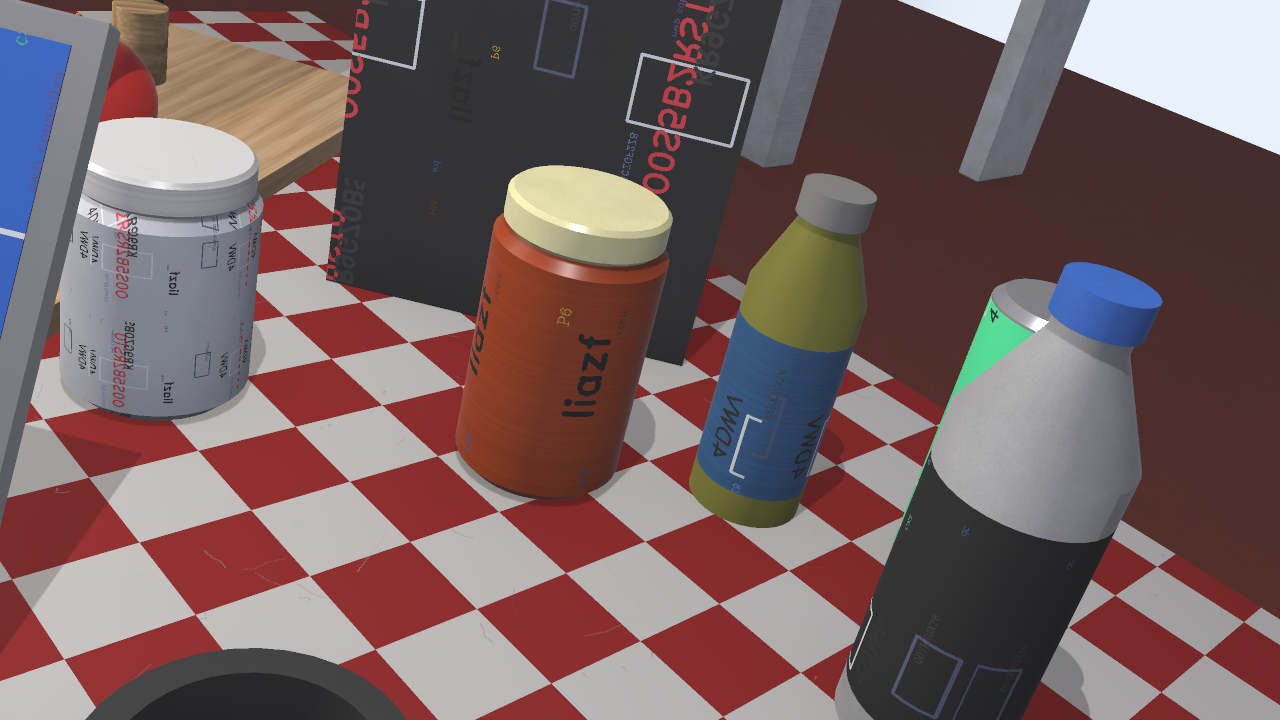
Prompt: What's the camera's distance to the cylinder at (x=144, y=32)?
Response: ~0.782 meters.

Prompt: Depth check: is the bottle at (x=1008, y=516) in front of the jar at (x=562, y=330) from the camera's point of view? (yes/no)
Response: Yes.

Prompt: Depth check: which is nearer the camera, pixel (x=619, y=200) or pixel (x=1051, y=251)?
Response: Pixel (x=619, y=200).

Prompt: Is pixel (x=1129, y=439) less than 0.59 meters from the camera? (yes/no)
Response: Yes.

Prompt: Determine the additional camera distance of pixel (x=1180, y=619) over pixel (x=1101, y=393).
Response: ~0.185 meters.

